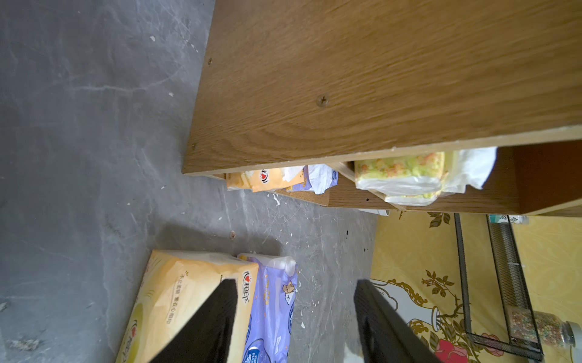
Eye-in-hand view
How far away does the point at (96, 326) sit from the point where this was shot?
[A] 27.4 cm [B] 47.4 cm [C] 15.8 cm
[C]
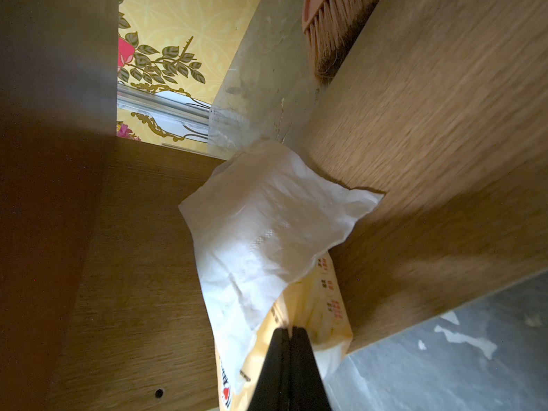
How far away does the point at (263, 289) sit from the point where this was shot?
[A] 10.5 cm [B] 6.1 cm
[A]
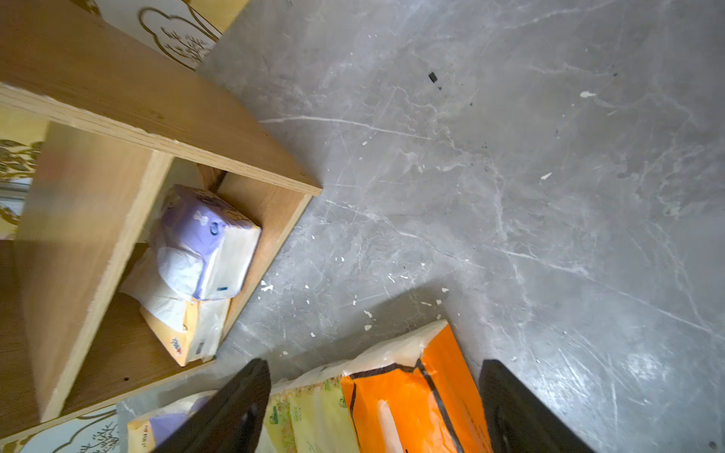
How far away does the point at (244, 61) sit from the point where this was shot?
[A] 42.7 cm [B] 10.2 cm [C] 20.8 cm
[A]
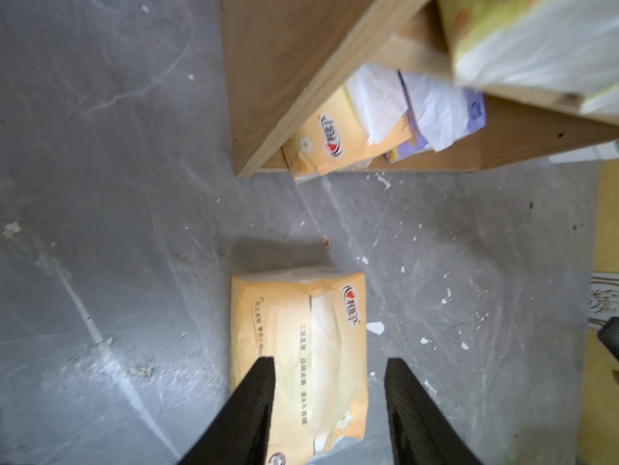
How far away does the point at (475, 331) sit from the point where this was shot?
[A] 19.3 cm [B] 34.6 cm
[B]
